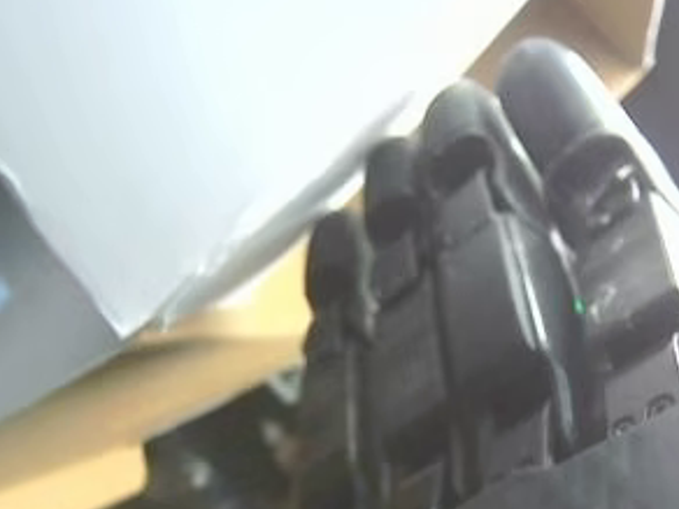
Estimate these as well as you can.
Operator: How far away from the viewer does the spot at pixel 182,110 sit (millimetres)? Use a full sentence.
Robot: From where the picture was taken, the spot at pixel 182,110 is about 147 mm away.
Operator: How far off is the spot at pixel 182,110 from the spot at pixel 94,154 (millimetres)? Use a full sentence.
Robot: The spot at pixel 182,110 lies at a distance from the spot at pixel 94,154 of about 20 mm.
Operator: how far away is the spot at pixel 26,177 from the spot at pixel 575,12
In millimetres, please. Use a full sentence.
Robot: The distance of the spot at pixel 575,12 from the spot at pixel 26,177 is about 210 mm.
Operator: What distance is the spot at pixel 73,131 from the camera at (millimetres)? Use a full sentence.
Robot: Looking through the camera, the spot at pixel 73,131 is about 155 mm away.
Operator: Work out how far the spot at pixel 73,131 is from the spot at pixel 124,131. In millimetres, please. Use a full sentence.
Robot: The estimated distance from the spot at pixel 124,131 to the spot at pixel 73,131 is 12 mm.
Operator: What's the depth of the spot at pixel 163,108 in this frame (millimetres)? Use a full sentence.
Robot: The camera sees the spot at pixel 163,108 at a depth of 148 mm.
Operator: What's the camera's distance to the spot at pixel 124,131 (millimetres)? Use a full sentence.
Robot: The range from the camera to the spot at pixel 124,131 is 151 mm.
